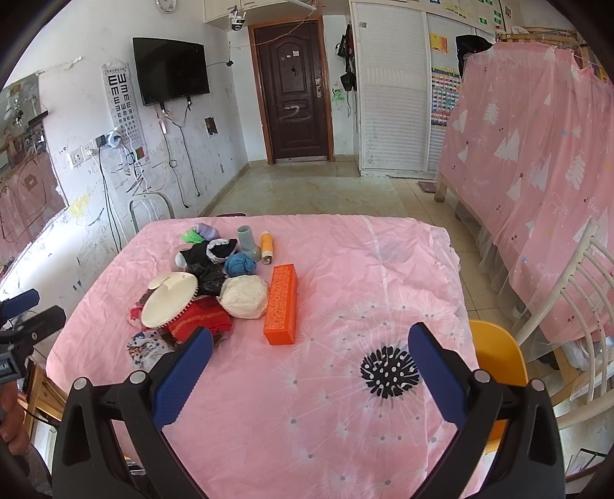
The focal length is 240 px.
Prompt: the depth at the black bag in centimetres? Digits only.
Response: 25.7

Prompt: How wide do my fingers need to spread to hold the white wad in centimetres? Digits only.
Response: 5.0

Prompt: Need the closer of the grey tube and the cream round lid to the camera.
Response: cream round lid

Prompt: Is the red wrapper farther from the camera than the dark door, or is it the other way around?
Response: dark door

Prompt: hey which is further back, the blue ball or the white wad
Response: blue ball

